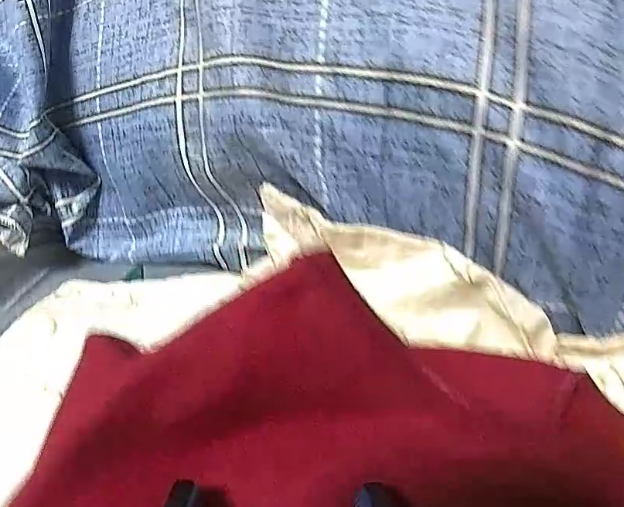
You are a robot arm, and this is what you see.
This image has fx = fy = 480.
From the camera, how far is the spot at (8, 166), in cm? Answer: Estimated at 25.8cm.
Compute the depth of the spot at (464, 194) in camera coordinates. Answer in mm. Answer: About 183mm.
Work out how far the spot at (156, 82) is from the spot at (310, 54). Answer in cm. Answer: They're about 8.7cm apart.
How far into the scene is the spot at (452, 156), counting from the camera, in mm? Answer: Estimated at 180mm.
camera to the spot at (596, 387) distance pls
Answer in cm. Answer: It's about 14.7cm away.
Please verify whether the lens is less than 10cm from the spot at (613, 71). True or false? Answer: False
